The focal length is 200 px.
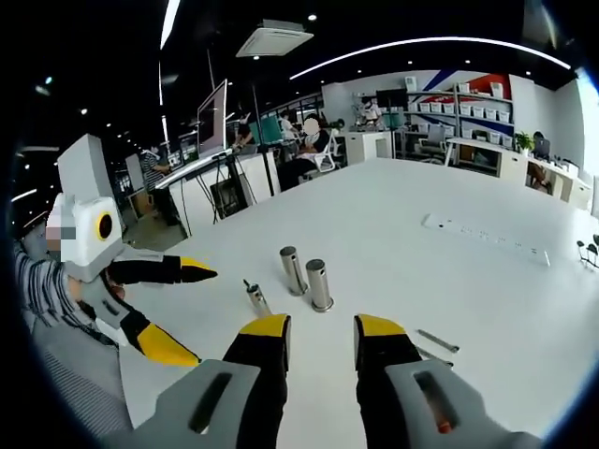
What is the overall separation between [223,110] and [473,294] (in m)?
0.723

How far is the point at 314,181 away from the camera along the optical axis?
70.3cm

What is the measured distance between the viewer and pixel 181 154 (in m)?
3.433

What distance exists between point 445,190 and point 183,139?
515.2 cm

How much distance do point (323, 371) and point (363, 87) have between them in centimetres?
645.5

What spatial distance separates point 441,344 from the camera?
0.466 feet

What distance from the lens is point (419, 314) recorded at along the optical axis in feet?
0.600

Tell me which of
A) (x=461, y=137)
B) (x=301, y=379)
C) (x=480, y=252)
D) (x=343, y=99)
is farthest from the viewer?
(x=343, y=99)

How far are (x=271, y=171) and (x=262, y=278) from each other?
6.608 feet

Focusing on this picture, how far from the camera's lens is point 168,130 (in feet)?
11.200

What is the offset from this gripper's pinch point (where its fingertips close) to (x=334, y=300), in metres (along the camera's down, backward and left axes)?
(0.026, -0.103, -0.024)

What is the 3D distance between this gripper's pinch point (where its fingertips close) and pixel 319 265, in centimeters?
7.4

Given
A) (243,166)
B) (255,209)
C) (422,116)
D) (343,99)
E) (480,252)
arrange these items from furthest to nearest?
(343,99) → (422,116) → (243,166) → (255,209) → (480,252)

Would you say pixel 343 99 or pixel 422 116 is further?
pixel 343 99

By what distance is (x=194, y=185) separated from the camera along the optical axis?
1.642 metres

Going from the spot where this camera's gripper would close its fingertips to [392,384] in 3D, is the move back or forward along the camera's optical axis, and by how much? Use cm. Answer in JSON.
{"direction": "back", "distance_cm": 8.0}

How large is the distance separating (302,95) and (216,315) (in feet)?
20.959

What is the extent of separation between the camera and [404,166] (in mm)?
750

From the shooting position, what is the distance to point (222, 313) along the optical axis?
226 mm

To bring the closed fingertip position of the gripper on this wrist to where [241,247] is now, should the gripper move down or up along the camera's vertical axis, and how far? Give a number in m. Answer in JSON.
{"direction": "up", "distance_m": 0.025}

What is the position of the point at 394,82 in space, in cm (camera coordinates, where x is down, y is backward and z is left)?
(-405.6, -403.1, -230.0)

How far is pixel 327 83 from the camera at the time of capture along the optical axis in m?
4.927

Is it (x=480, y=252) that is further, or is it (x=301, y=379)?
(x=480, y=252)

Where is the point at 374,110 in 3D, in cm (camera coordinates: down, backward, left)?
(-255.3, -358.5, -136.8)

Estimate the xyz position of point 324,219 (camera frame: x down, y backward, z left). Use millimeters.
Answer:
(-20, -424, -27)

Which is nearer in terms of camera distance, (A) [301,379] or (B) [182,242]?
(A) [301,379]

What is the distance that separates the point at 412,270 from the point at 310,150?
238.0 centimetres
